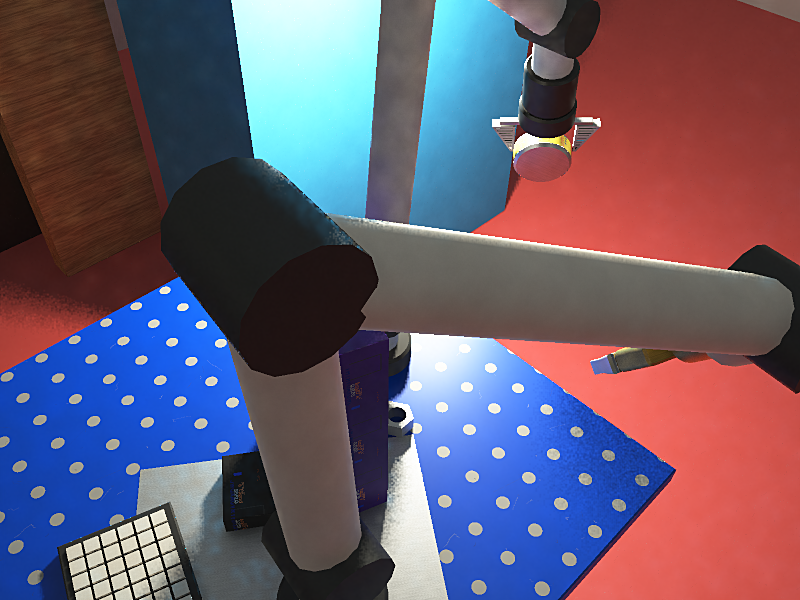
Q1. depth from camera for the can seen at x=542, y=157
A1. 1.092 metres

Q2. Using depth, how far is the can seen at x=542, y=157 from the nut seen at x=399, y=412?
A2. 0.426 metres

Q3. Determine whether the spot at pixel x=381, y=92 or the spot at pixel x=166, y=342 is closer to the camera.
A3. The spot at pixel x=381, y=92

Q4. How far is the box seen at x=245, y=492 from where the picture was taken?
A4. 0.887 metres

